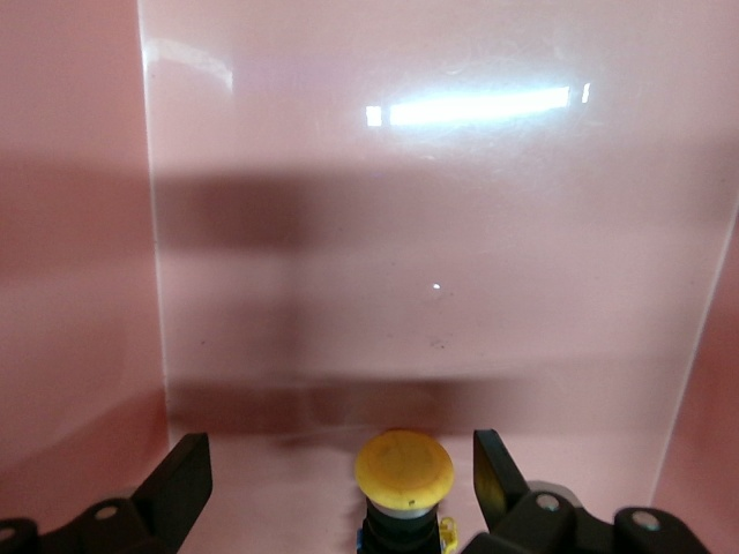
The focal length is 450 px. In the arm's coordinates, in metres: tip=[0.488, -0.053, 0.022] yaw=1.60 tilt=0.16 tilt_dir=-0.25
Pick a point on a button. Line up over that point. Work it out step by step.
Button: at (403, 476)
Where the gripper would land: (348, 402)
Offset right in the image ≈ 0.023 m
Offset up in the image ≈ -0.016 m
Image right, in the arm's axes = (cos(yaw), sin(yaw)) = (cos(1.60), sin(1.60)) = (-0.029, 1.000)
Image up, in the arm's axes = (-sin(yaw), cos(yaw)) = (-1.000, -0.029)
Move = offset right · image right + offset up · image up = 0.023 · (-0.029, 1.000) + (-0.016) · (-1.000, -0.029) = (0.015, 0.023) m
New position = tip + move = (0.488, -0.053) + (0.015, 0.023) = (0.503, -0.030) m
Length of the move = √(0.015² + 0.023²) = 0.027 m
Lined up already (within 0.02 m)? 0.027 ≥ 0.02, so no
